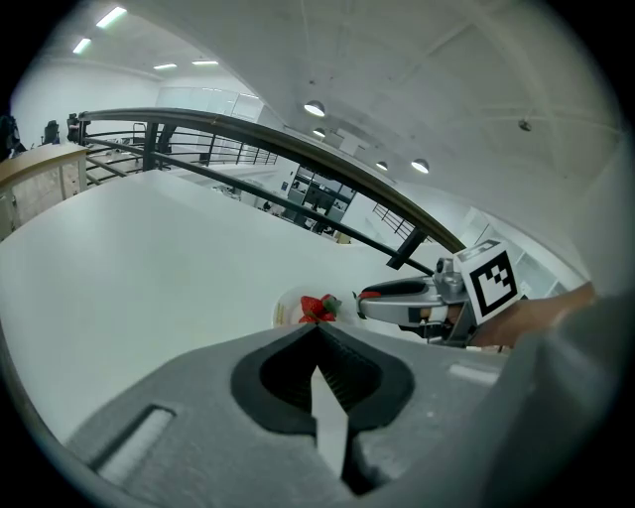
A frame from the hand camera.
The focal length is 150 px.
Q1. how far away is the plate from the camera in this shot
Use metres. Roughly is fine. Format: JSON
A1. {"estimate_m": 0.2}

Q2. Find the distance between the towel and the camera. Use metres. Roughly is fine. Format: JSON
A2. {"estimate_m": null}

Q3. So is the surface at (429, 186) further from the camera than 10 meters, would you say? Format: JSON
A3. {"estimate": false}

